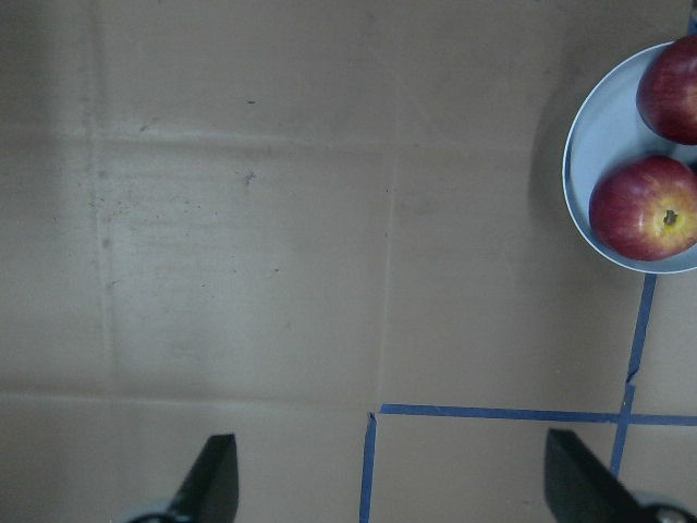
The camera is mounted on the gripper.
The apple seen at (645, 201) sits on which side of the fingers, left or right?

Right

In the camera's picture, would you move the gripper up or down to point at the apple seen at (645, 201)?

Up

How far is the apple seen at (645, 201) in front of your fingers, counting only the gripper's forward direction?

209 mm

